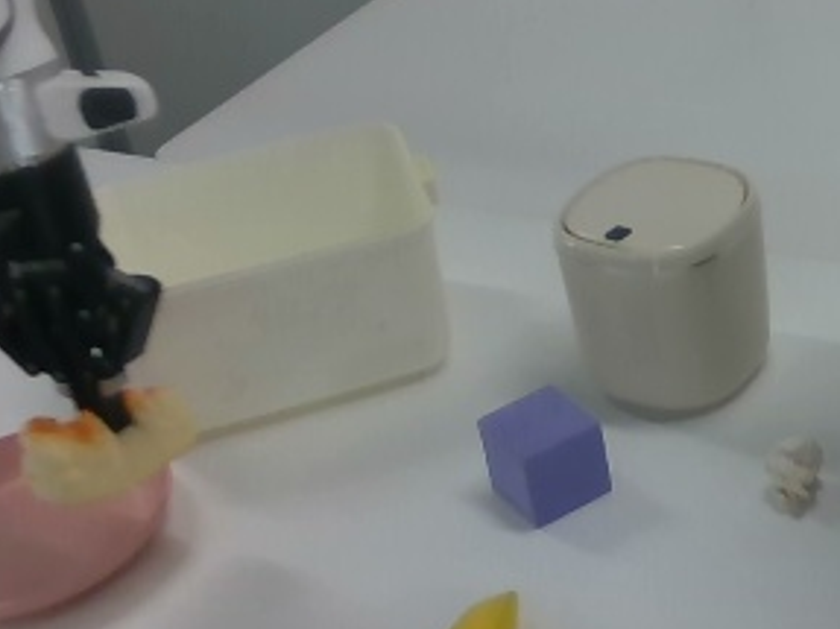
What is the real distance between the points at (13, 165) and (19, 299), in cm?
9.0
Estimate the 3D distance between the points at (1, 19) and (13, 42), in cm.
4.8
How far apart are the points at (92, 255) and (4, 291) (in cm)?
7.1
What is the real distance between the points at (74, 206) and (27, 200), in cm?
2.9
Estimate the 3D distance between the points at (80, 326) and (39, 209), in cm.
7.9
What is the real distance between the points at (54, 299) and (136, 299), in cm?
5.2
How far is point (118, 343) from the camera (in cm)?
107.1
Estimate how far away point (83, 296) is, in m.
1.066
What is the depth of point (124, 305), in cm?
105.7
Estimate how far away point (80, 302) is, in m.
1.068
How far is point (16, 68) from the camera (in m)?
1.006
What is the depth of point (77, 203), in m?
1.050
